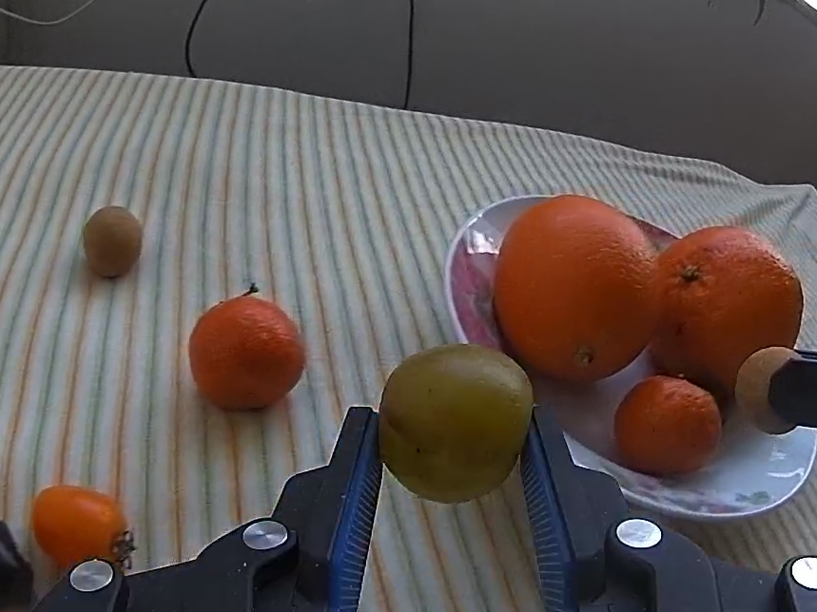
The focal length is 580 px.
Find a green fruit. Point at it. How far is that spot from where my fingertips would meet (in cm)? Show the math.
Where the fingertips would meet: pixel (450, 424), depth ≈ 13.1 cm
Green fruit: pixel (455, 408), depth ≈ 10.3 cm
Forward = object depth − fingertip depth = 10.3 − 13.1 = -2.8 cm
Right of the fingertips ≈ 0.1 cm
Down from the fingertips ≈ -1.0 cm
Total distance = √(forward² + right² + down²) = √((-2.8)² + 0.1² + (-1.0)²) = 3.0 cm
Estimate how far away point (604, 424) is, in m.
0.212
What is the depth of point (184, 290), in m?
0.205
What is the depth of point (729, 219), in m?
0.405
